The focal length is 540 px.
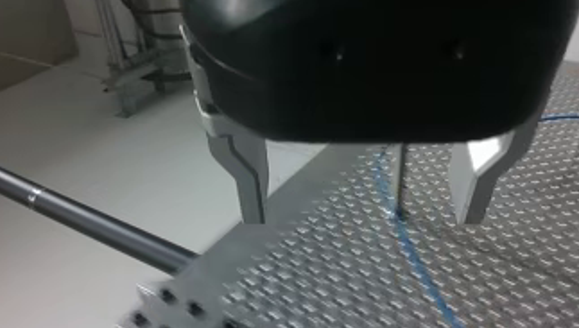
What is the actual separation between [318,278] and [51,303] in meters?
1.18

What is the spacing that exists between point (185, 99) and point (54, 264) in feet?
3.15

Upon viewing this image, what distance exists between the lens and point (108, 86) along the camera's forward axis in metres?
2.09

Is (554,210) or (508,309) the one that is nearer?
(508,309)

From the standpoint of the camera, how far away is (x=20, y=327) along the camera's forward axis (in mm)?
1378

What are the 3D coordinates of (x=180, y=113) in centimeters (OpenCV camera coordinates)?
(-43.3, -19.9, 220.5)

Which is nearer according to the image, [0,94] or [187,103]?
[187,103]

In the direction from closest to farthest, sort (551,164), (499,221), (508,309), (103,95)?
(508,309), (499,221), (551,164), (103,95)

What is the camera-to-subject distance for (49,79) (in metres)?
2.57

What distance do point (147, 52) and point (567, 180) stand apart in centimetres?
192.2

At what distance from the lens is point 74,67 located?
2.67 meters

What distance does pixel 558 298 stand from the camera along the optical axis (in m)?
0.43

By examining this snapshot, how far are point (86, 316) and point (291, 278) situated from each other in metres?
1.08

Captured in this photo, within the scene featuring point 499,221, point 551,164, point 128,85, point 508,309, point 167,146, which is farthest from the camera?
point 128,85

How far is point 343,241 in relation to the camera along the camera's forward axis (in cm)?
50.7

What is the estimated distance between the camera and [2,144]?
2.08 m

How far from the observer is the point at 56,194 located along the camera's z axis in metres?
0.64

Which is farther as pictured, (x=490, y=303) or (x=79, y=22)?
(x=79, y=22)

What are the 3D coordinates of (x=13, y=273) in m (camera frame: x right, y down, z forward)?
(-0.756, 0.301, 1.539)

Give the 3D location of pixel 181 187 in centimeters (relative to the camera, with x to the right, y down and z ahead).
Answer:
(-34.6, 7.6, 177.8)

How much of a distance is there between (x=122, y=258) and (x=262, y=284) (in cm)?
118.7

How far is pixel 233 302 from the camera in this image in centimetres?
45.0

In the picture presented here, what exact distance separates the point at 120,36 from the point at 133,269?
40.41 inches
